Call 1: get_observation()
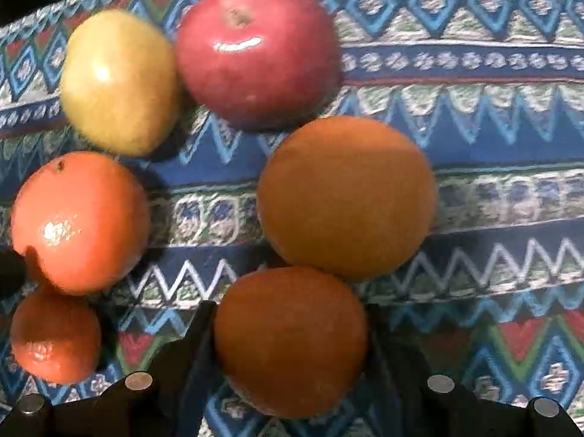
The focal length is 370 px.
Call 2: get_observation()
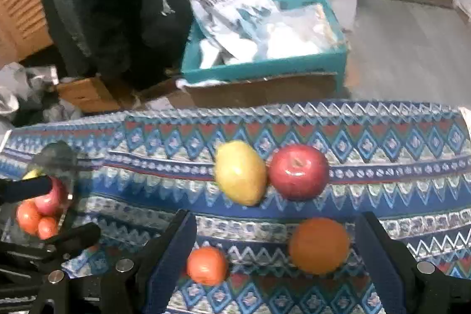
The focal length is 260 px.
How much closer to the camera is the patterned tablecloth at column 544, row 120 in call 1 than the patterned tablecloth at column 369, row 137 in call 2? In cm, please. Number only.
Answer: 19.6
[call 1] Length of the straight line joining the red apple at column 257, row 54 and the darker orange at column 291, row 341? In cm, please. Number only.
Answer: 10.4
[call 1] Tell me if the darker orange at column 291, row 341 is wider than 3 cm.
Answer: yes
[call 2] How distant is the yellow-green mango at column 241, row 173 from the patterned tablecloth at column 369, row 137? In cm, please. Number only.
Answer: 18.8
